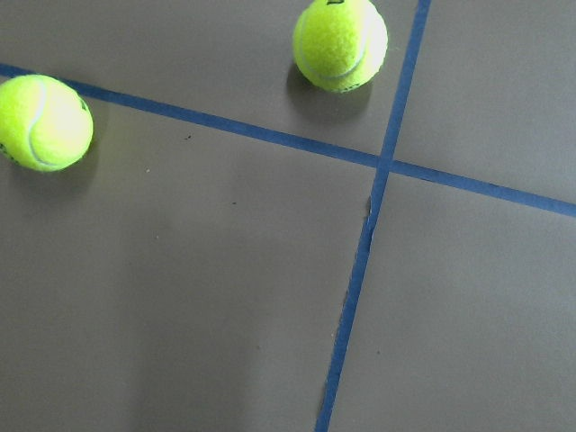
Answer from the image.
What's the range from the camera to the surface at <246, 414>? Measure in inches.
12.8in
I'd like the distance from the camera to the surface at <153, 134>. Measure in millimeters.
337mm
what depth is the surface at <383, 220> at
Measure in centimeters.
33.2cm
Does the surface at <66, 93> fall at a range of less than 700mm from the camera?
Yes
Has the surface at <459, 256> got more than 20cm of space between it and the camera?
Yes
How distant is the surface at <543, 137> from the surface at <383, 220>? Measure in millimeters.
145mm
